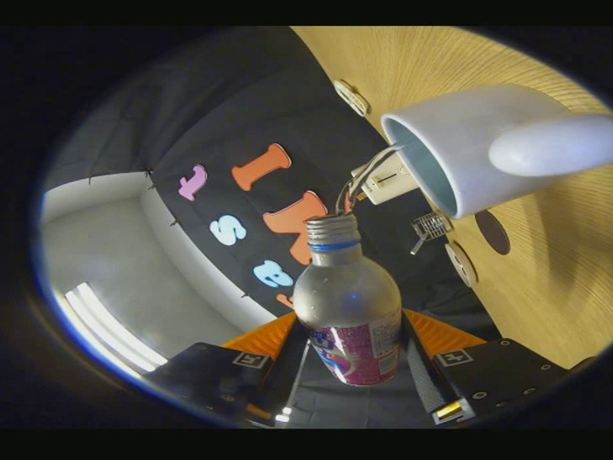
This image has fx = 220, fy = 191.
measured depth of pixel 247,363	7.1 cm
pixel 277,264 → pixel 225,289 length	62.8 cm
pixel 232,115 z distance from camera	81.8 cm
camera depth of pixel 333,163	85.9 cm
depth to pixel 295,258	114.5 cm
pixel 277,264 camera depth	118.7 cm
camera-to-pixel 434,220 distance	62.4 cm
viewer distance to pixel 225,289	150.1 cm
